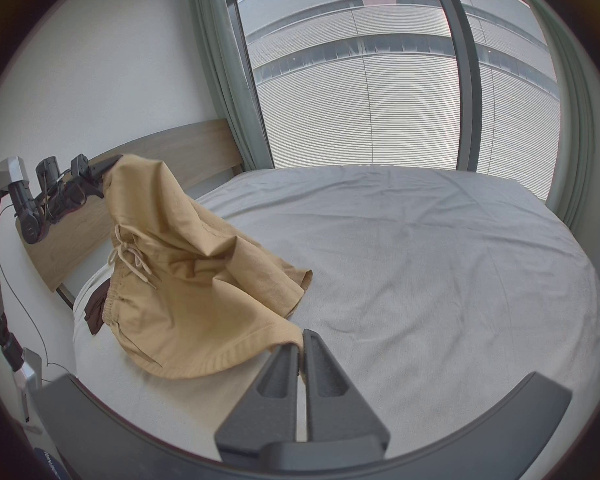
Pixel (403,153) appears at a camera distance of 35.7 inches.
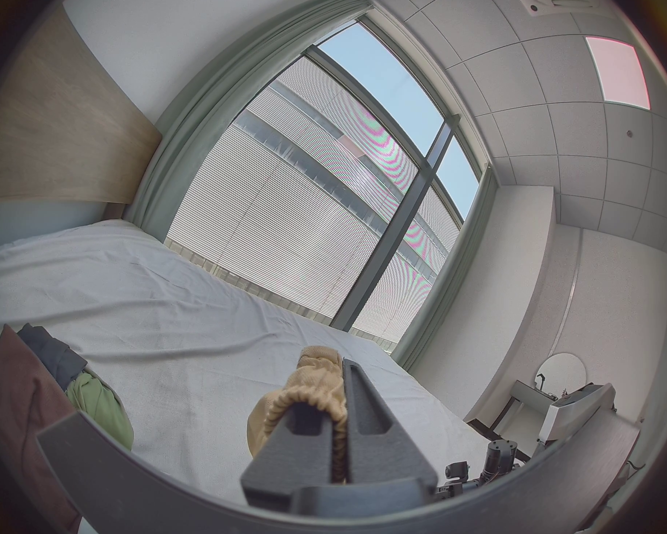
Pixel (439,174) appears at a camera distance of 66.3 inches.
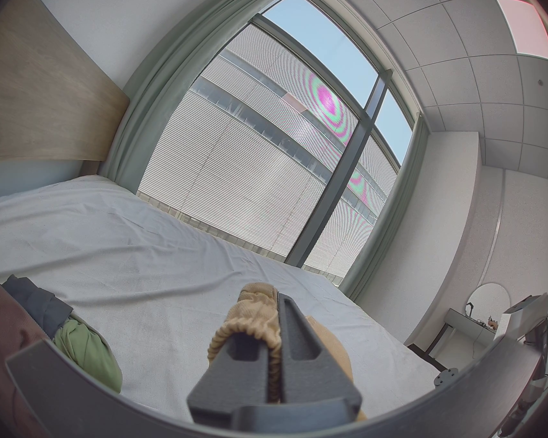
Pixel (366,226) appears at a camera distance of 70.7 inches.
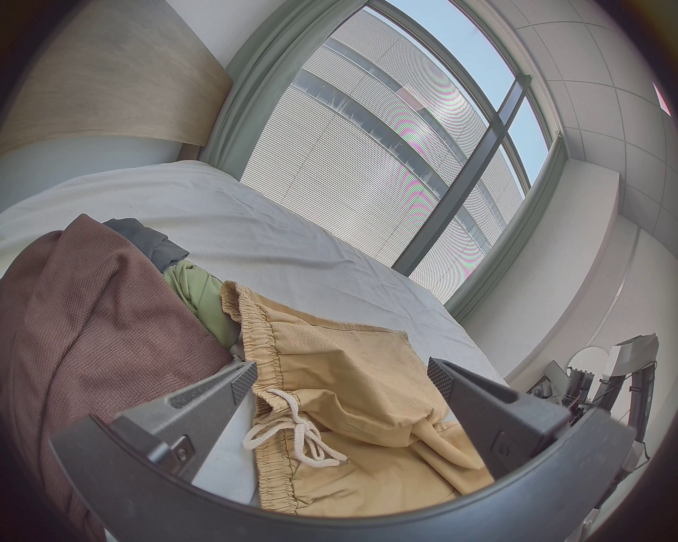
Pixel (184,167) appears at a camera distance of 21.1 inches.
